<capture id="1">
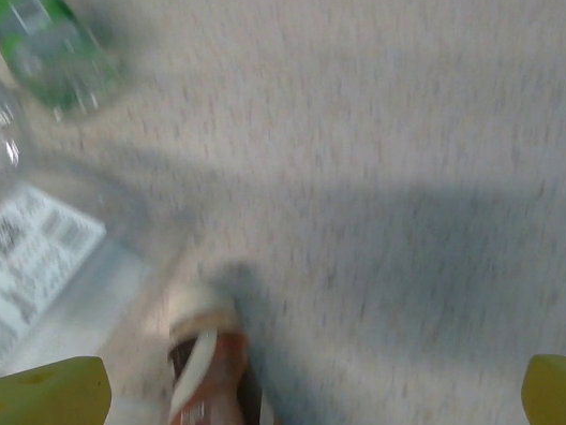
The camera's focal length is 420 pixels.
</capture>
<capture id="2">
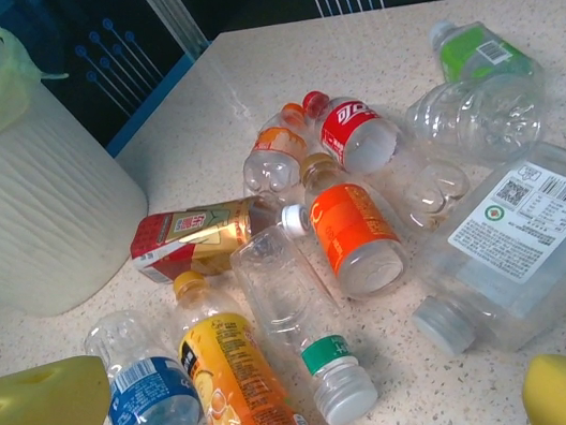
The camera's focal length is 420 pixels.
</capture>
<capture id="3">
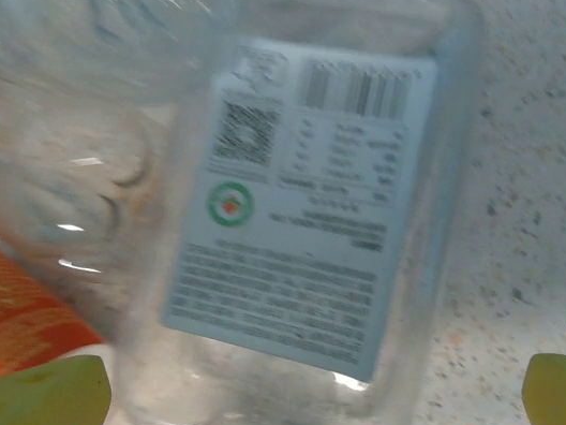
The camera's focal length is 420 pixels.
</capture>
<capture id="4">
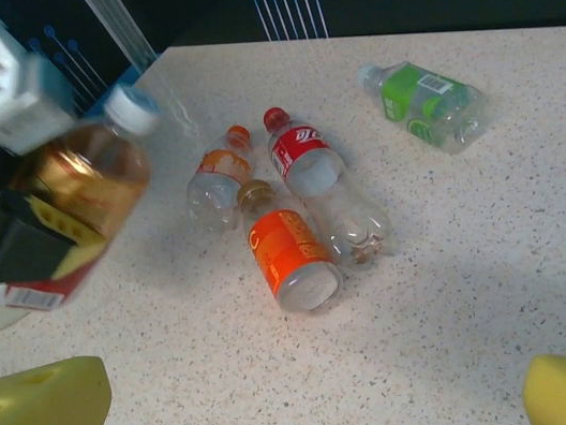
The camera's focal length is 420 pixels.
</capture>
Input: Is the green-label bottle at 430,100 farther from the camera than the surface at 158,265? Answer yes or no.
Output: no
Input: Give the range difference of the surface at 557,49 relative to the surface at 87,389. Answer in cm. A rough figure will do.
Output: 38 cm
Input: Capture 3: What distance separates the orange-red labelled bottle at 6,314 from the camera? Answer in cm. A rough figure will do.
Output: 13 cm
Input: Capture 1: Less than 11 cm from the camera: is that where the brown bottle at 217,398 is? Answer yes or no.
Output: no
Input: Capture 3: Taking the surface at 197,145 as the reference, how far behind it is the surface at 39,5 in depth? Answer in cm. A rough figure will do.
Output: 9 cm
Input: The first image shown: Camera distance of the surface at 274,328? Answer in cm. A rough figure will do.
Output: 22 cm
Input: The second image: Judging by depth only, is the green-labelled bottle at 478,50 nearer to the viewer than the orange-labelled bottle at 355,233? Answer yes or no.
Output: no
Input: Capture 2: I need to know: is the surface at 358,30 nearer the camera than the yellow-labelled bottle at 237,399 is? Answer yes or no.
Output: no
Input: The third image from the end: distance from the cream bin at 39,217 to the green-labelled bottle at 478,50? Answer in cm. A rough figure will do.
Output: 46 cm
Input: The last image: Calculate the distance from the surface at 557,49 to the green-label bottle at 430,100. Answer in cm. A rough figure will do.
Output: 20 cm
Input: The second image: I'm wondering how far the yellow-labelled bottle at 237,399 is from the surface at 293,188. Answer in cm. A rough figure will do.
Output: 21 cm
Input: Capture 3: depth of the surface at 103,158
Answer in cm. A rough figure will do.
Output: 14 cm
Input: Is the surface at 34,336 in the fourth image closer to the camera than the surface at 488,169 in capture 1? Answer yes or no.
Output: no
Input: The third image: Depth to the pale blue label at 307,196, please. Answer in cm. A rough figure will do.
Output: 11 cm
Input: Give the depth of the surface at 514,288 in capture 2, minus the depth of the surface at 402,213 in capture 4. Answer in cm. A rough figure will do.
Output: -16 cm
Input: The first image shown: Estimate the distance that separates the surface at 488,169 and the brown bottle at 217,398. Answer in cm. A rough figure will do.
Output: 19 cm
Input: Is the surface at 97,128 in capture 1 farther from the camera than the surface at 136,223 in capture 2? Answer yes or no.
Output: no
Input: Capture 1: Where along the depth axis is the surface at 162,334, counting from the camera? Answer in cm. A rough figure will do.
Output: 23 cm
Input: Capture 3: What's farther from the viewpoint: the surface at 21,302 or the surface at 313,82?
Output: the surface at 21,302
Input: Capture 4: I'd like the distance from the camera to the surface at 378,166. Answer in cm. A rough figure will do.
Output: 45 cm
